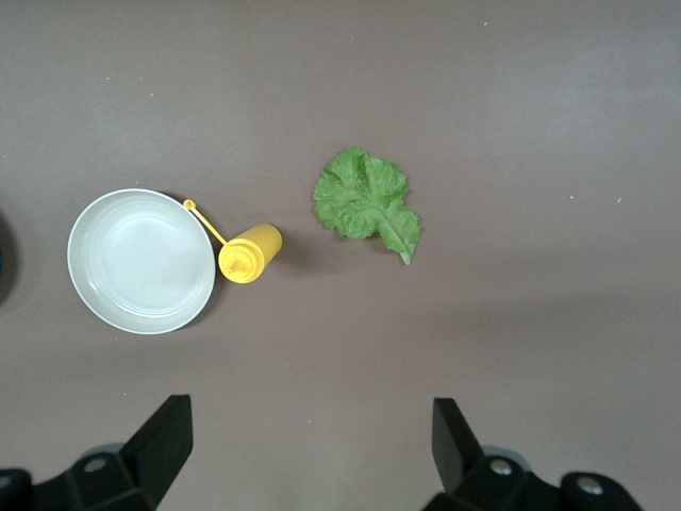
Let's figure out how wide the ruffled green lettuce leaf is. (in cm) No need to be exact. Leave out the unit.
=> 14
nearer the camera? the beige-white plate or the yellow squeeze bottle
=> yellow squeeze bottle
I'd like to know the width of the beige-white plate. (in cm) No need to be exact. Leave out the unit.
=> 20
Quick one: depth of the ruffled green lettuce leaf in cm? No need to be exact. Leave out the unit.
=> 54
